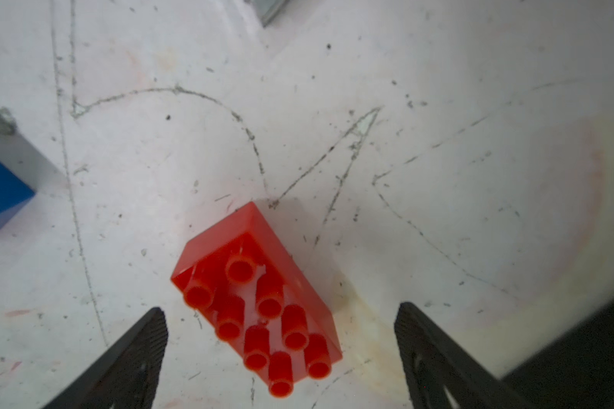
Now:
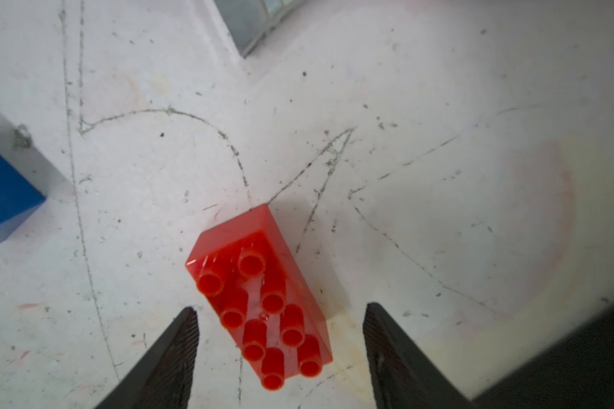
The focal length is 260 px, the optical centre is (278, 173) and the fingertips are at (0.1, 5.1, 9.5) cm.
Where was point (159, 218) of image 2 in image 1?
[165, 212]
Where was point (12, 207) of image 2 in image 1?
out of view
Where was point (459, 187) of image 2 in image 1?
[488, 169]
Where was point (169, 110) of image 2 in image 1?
[177, 89]
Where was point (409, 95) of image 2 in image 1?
[441, 70]
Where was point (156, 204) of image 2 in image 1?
[162, 196]
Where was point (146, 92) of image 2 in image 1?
[149, 68]
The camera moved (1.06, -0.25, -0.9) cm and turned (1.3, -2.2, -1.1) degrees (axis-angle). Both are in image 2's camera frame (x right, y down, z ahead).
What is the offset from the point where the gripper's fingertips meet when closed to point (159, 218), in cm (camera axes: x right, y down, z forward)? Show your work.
Same point in image 1: (165, 212)
Lens distortion: small
Corrected for the turn = (165, 212) rotated by (-1.3, 2.2, 1.1) degrees = (176, 215)
Parallax in x = 176 - 159 = 17 px
Pixels from centre = 176 - 278 = -102 px
Depth = (focal length * move right - pixels from centre * move ahead) / parallax = (260 * 1.06 - (-102) * (-0.9)) / 17 = (275.6 - 91.8) / 17 = 183.8 / 17 = 10.8 cm
Right of the camera = (x - centre x) * depth / focal length = (159 - 278) * 10.8 / 260 = -4.9 cm
Down from the camera = (y - centre y) * depth / focal length = (218 - 173) * 10.8 / 260 = 1.9 cm
From the fingertips = (right, down, depth) - fingertips = (-4.9, 1.9, 10.8) - (0.1, 5.1, 9.5) = (-5.0, -3.2, 1.3) cm
Would the fingertips close on that exact spot? no
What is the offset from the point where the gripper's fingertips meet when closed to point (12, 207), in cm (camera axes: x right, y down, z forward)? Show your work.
Same point in image 1: out of view, so can't triangulate
Estimated depth: about 9.2 cm
Right of the camera = (x - centre x) * depth / focal length = (12 - 278) * 9.2 / 260 = -9.4 cm
Down from the camera = (y - centre y) * depth / focal length = (207 - 173) * 9.2 / 260 = 1.2 cm
From the fingertips = (right, down, depth) - fingertips = (-9.4, 1.2, 9.2) - (0.1, 5.1, 9.5) = (-9.5, -3.9, -0.3) cm
Would the fingertips close on that exact spot? no
